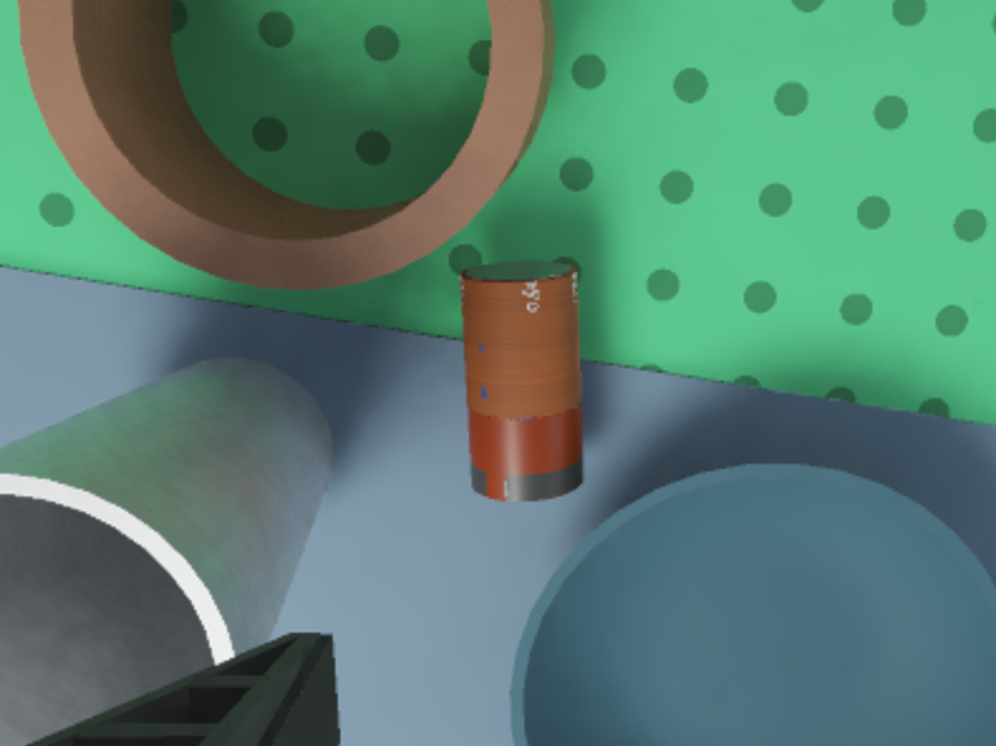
How far are the tips of the gripper jaws from the bowl at <765, 694>? In cm, please. Tell me briefly.
Estimated at 17.2 cm.
How far are the tips of the gripper jaws from the cup at <92, 593>? In cm, please. Tell me briefly.
Estimated at 16.6 cm.
How far are the tips of the gripper jaws from the battery at <523, 379>? In cm, please. Tell me briefly.
Estimated at 12.7 cm.
How far are the tips of the gripper jaws from the point at <649, 530>? In cm, please. Tell me briefly.
Estimated at 14.3 cm.
